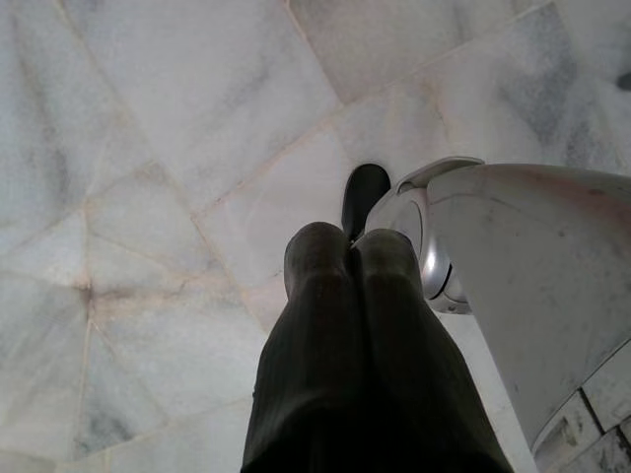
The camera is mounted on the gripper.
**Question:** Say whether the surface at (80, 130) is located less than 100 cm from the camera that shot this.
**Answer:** yes

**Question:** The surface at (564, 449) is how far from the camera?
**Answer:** 0.115 m

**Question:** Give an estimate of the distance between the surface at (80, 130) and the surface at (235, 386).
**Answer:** 0.472 m

